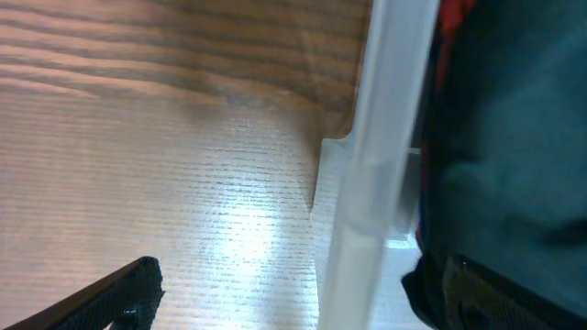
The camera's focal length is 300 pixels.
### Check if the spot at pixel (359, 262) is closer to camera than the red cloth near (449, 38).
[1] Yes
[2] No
2

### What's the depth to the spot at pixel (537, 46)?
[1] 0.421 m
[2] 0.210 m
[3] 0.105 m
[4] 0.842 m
3

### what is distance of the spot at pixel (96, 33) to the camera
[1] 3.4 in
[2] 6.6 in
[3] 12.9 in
2

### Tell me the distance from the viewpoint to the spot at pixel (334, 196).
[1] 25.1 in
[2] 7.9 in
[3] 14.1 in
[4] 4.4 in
2

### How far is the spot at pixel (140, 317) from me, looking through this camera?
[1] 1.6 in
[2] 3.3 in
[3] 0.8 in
2

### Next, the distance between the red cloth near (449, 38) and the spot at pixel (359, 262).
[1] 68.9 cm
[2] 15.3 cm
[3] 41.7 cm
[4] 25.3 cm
2

